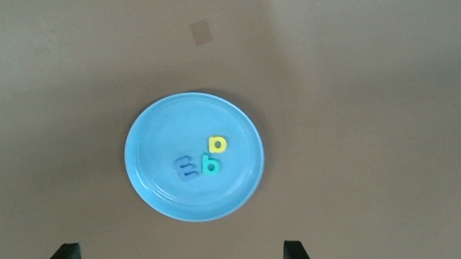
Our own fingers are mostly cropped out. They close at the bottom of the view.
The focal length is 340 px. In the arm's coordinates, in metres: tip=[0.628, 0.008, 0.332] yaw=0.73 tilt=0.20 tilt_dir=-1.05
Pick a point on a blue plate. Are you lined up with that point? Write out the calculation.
Blue plate: at (194, 150)
Where the gripper would land: (207, 98)
Gap right in the image ≈ -0.020 m
Gap up in the image ≈ -0.080 m
Image right, in the arm's axes = (cos(yaw), sin(yaw)) = (cos(0.73), sin(0.73)) = (0.745, 0.667)
Image up, in the arm's axes = (-sin(yaw), cos(yaw)) = (-0.667, 0.745)
Move = gap right × image right + gap up × image up = -0.020 × (0.745, 0.667) + (-0.080) × (-0.667, 0.745) = (0.038, -0.073) m
Goal = tip + move = (0.628, 0.008) + (0.038, -0.073) = (0.666, -0.065) m
Length of the move = √(0.038² + (-0.073)²) = 0.082 m
Lined up (within 0.02 m)? 0.082 ≥ 0.02, so no
